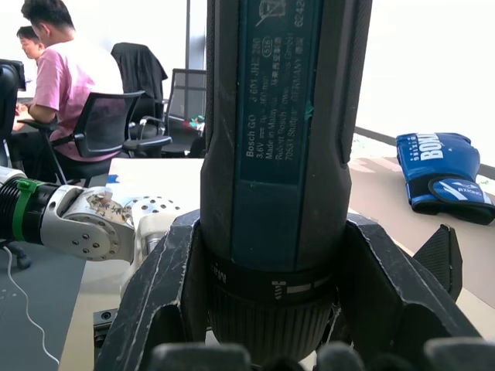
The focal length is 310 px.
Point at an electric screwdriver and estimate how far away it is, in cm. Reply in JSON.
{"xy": [284, 81], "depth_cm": 6.0}
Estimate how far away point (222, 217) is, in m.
0.069
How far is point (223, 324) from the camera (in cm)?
8.1
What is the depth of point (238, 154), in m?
0.064
